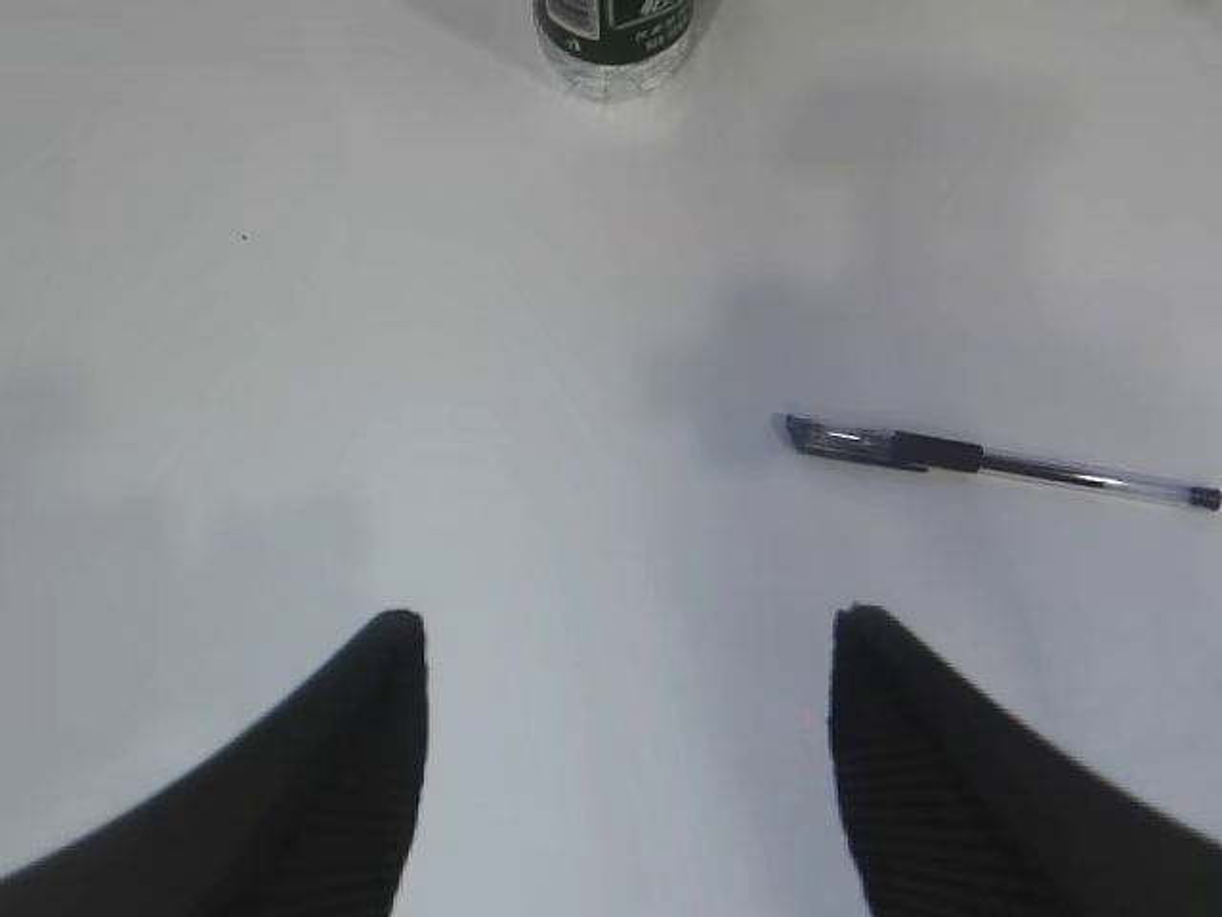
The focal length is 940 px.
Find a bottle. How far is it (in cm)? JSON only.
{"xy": [613, 48], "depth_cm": 33.6}
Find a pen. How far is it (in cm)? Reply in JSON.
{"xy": [902, 449], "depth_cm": 32.8}
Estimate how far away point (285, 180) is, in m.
0.364
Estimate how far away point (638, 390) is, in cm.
34.1
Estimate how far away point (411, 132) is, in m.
0.368
